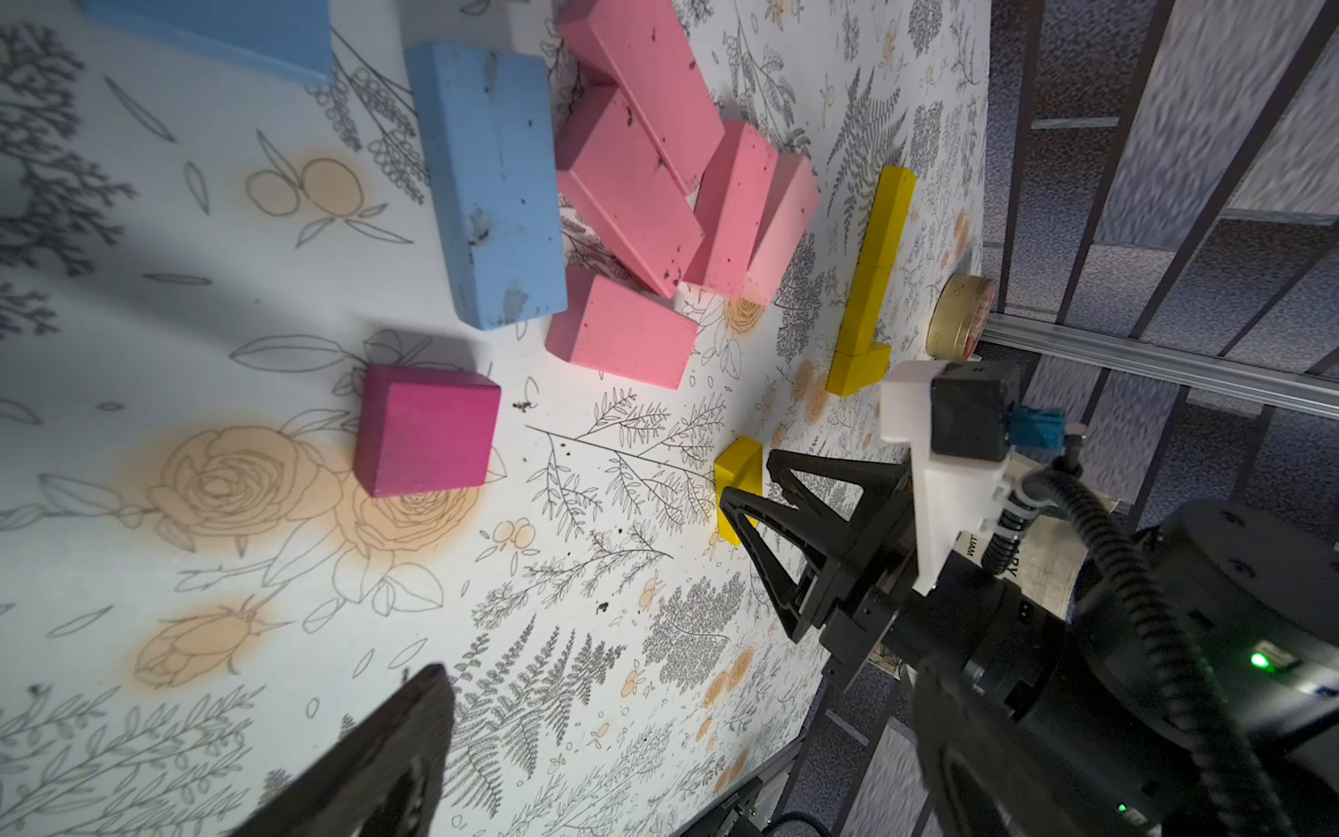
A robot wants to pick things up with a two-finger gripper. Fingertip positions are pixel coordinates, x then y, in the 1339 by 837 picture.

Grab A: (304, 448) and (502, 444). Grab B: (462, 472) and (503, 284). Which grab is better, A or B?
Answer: A

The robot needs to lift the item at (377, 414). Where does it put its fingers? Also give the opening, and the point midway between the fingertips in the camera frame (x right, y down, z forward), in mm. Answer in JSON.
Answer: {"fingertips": [[308, 423], [506, 422]], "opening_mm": 53, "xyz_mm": [-72, 2, 133]}

